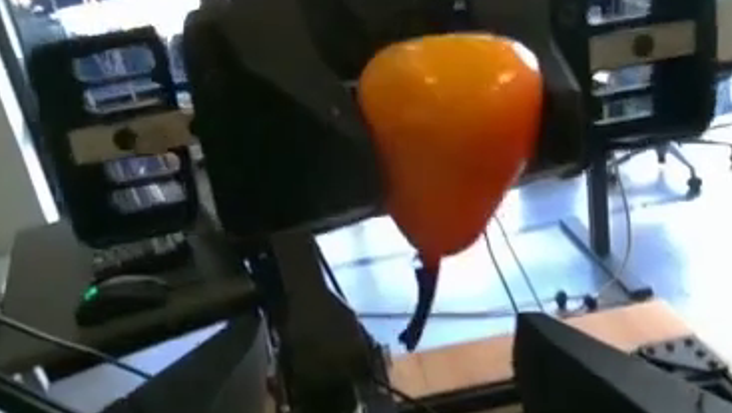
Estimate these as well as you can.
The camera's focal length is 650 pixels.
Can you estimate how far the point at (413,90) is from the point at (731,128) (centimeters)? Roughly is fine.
430 centimeters
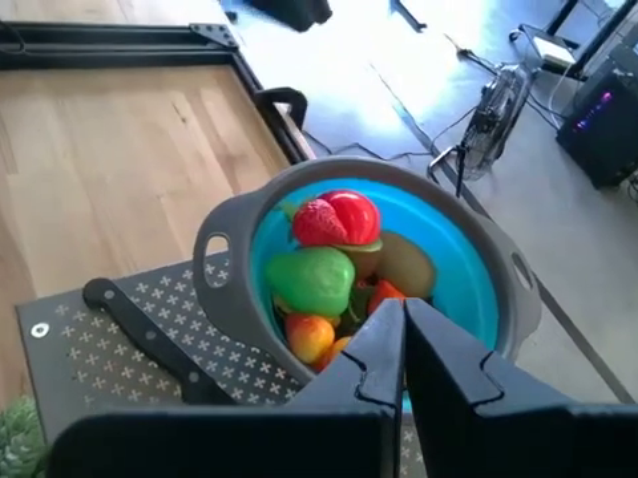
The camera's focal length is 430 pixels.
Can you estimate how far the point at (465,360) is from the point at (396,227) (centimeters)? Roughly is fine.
29 centimeters
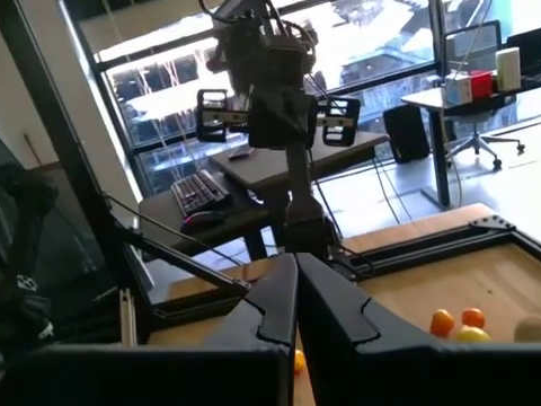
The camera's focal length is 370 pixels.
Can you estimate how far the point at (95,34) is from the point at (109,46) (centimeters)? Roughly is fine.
17 centimeters
